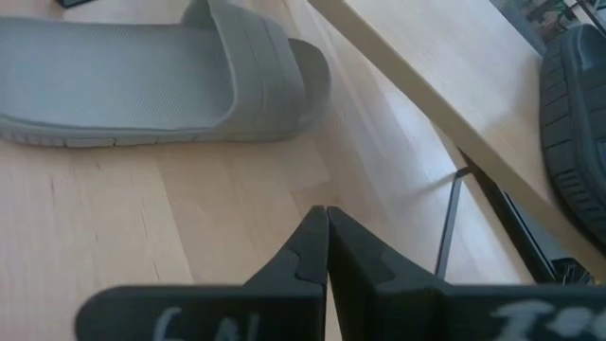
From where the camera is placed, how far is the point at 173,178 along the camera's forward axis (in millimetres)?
215

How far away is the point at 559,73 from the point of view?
219 mm

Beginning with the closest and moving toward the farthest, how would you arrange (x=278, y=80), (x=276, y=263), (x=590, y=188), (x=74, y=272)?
1. (x=276, y=263)
2. (x=590, y=188)
3. (x=74, y=272)
4. (x=278, y=80)

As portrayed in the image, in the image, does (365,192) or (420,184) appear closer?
(365,192)

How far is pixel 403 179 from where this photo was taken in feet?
1.110

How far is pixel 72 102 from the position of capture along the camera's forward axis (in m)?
0.183

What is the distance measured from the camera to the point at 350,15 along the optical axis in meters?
0.142

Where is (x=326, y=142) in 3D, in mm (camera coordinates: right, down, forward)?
(24, -27, 303)

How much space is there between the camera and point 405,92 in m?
0.151

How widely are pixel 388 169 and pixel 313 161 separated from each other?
9.5 cm

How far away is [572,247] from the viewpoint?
157mm

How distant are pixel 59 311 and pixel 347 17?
0.205 m

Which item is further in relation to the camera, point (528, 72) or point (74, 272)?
point (528, 72)

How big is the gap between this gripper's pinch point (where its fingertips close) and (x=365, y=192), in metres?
0.200

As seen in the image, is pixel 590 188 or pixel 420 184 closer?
pixel 590 188

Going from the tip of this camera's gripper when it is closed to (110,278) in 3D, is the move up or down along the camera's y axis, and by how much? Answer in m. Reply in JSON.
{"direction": "down", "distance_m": 0.043}

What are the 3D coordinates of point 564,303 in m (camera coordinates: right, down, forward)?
(0.030, 0.015, 0.035)

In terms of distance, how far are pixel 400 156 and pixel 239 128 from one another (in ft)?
0.662

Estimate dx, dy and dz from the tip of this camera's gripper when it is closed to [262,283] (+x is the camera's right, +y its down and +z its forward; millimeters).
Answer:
(-18, 3, -52)

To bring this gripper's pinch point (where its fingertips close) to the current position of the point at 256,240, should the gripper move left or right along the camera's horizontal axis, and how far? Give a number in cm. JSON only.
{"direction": "left", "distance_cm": 4.4}

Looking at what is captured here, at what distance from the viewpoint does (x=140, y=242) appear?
0.188 meters

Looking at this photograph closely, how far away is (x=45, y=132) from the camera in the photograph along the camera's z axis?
0.569 ft

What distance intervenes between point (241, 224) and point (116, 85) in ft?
0.412

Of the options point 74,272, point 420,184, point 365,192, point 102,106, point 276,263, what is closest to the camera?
point 276,263

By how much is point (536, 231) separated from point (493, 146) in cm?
34.6

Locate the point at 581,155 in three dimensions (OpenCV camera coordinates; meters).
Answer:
(0.137, -0.007, 0.149)
